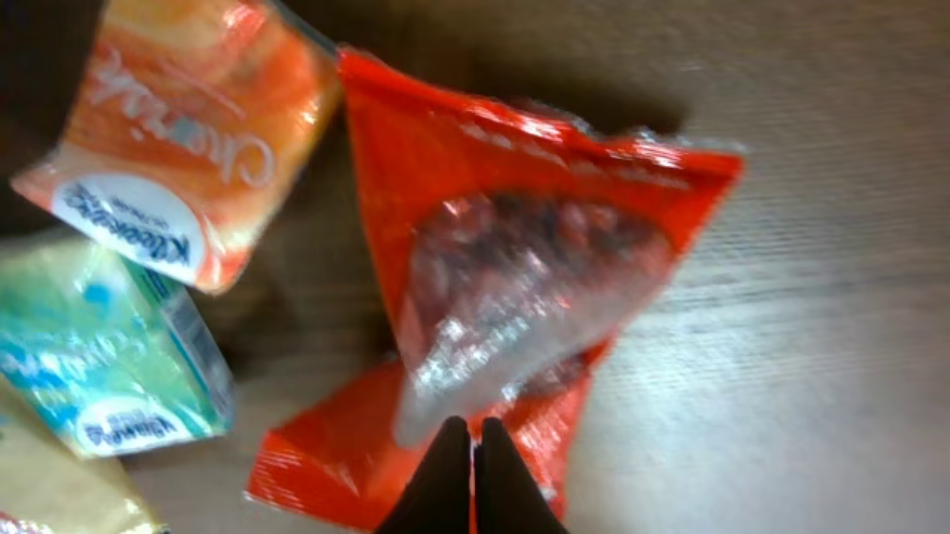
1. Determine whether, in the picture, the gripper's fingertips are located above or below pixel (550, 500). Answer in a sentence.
The gripper's fingertips appear above pixel (550, 500) in the picture.
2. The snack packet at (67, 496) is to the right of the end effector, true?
No.
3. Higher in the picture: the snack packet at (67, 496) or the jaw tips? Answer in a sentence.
In the picture, the jaw tips appear higher than the snack packet at (67, 496).
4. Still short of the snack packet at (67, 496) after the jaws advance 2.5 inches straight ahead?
No.
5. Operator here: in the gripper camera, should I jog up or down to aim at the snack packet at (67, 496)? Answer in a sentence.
In the wrist camera image, pointing straight at the snack packet at (67, 496) requires the gripper to move down.
